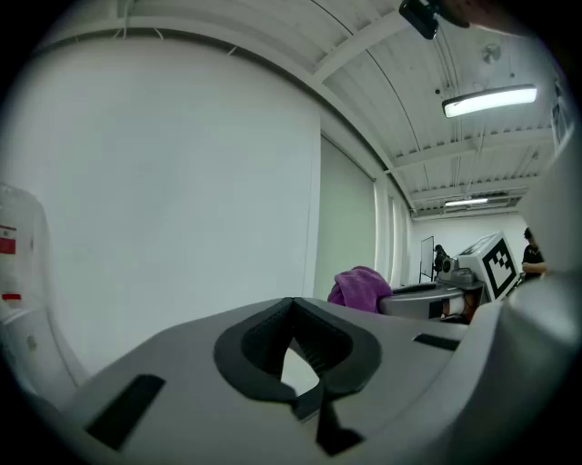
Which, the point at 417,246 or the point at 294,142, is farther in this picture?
the point at 417,246

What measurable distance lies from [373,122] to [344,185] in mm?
1141

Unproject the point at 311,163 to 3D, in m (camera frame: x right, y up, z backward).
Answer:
(0.154, 0.540, -1.002)

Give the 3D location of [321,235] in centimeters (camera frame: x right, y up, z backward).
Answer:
(29.3, -3.9, -133.7)

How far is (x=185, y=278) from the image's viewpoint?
0.496 metres

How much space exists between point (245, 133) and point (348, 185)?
4.843ft

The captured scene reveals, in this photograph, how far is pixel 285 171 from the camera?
85.2cm

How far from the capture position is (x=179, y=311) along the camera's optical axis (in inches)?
18.05

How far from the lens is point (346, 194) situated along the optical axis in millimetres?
1667

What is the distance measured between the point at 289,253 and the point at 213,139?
0.783 metres

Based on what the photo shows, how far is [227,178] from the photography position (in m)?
0.637

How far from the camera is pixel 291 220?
2.787ft

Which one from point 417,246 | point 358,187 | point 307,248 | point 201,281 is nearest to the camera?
point 201,281

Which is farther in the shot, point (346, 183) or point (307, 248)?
point (346, 183)

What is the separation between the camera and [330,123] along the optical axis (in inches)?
54.18

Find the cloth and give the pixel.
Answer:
(360, 287)

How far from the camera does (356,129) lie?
159.7 cm

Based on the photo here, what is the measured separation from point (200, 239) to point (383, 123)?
260.6cm
